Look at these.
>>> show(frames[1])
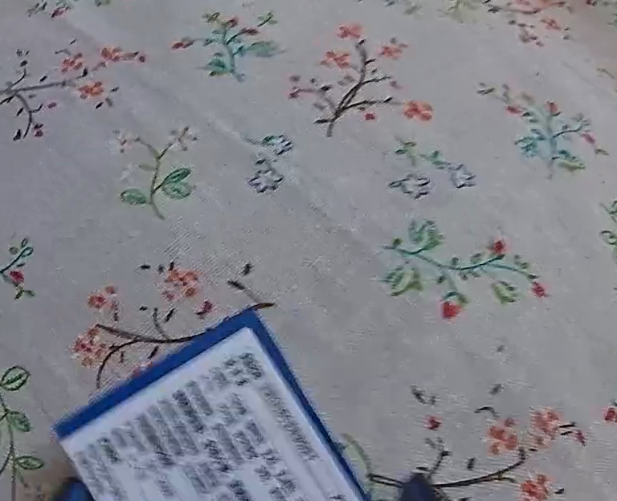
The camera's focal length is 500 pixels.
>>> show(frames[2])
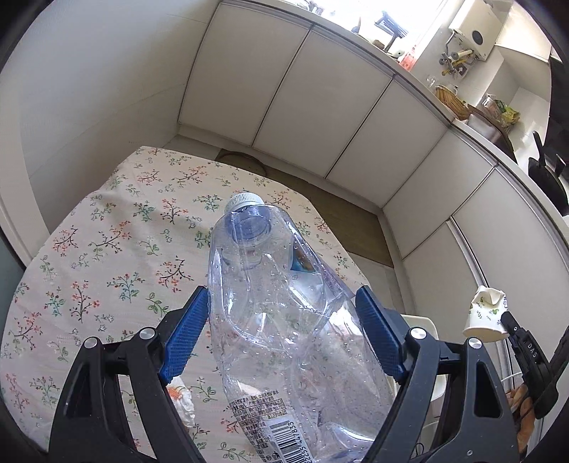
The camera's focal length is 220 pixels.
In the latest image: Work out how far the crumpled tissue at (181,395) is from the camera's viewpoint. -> Roughly 18.6 cm from the viewpoint.
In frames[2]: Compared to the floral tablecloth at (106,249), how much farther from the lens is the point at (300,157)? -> Depth difference is 77.6 cm.
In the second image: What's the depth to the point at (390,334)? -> 7.1 cm from the camera.
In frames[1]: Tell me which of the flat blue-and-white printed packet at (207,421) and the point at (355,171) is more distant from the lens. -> The point at (355,171) lies farther out.
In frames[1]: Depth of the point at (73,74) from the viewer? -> Roughly 17.2 cm.
